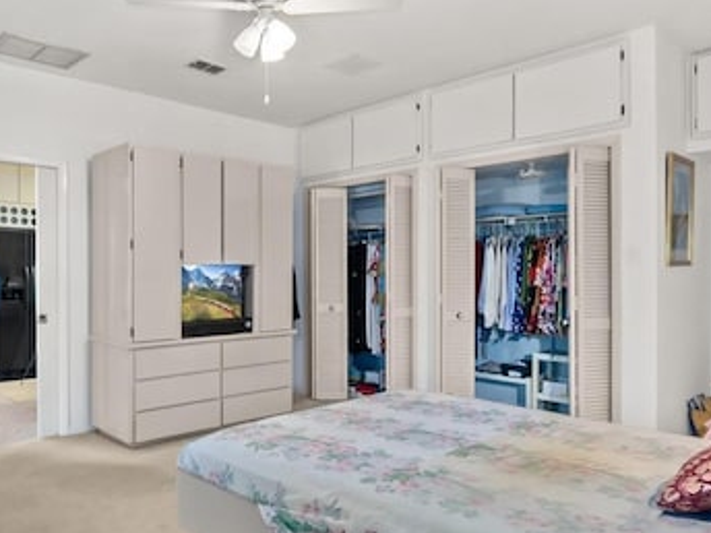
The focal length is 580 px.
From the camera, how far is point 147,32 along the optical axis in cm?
350

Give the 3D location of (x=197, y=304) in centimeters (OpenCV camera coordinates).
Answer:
(-127, 30, 446)

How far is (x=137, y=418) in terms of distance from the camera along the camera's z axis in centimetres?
391

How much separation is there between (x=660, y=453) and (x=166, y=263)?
317 cm

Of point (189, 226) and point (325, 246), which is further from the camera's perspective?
point (325, 246)

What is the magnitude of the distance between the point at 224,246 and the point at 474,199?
2.14 meters

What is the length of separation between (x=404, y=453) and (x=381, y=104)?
3.78m

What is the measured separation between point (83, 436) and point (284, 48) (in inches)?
126

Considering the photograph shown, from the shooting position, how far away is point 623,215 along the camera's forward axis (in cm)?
415

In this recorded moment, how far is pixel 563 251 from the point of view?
5050 millimetres

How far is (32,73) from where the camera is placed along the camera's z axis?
157 inches

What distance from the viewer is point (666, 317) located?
13.5ft

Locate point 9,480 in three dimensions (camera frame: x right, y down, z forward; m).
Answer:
(-2.12, 1.32, 3.19)

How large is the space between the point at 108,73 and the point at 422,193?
2669 millimetres

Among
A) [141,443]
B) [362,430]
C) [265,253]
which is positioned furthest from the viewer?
[265,253]

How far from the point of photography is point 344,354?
5663 mm

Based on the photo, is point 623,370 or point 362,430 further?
point 623,370

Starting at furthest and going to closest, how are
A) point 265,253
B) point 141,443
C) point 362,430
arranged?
point 265,253 → point 141,443 → point 362,430

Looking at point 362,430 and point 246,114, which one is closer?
point 362,430

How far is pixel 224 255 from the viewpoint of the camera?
4572 millimetres

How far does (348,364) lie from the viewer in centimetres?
584

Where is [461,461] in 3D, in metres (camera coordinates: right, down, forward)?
(0.36, 0.69, 2.14)

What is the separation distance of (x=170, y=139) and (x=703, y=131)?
12.8 feet
